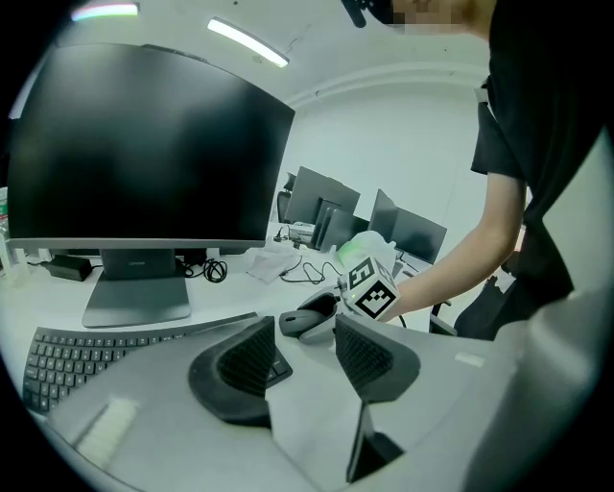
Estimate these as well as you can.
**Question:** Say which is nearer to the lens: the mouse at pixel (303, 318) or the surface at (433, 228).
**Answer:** mouse at pixel (303, 318)

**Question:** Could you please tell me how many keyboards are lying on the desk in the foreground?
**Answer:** There is one keyboard.

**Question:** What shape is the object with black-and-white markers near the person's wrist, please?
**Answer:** A cube.

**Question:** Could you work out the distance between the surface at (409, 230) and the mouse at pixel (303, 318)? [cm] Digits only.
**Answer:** 130.0

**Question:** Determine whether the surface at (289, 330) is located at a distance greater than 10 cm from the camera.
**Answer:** Yes.

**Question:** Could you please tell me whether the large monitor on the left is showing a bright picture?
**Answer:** No, its screen is dark.

